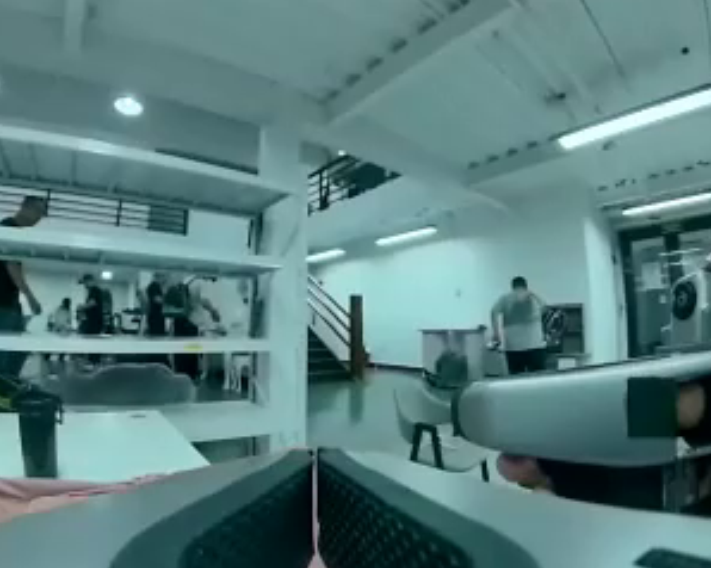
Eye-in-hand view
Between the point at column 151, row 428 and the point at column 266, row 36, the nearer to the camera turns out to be the point at column 151, row 428.
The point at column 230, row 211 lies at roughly 2.31 m from the camera.
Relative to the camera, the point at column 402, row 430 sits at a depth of 1.90 m.
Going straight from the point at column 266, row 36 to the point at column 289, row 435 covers 2.56 m.
